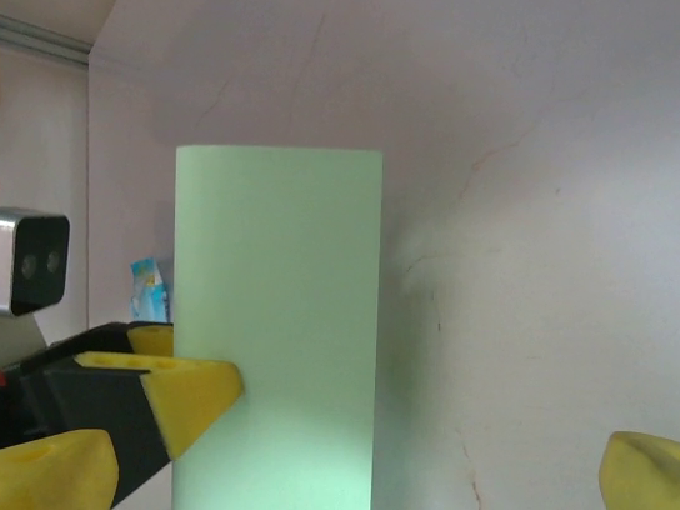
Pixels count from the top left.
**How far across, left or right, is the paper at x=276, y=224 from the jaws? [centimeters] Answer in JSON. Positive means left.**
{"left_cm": 3.2}

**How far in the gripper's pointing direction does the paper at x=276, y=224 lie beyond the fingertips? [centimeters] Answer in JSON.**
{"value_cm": 11.6}

